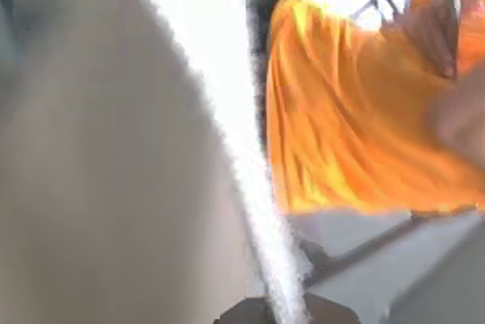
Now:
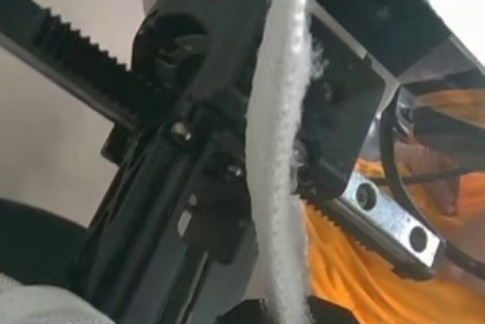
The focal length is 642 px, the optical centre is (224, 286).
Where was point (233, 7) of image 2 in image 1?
out of view
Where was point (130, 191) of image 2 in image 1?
out of view
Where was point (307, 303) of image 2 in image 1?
on the gripper
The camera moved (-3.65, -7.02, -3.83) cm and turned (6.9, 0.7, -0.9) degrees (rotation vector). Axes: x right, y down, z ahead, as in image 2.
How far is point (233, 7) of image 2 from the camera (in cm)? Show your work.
Match in image 1: out of view, so can't triangulate
Depth by eye: about 11.8 cm
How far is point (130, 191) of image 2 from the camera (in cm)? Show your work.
Match in image 1: out of view, so can't triangulate
Depth by eye: about 12.6 cm
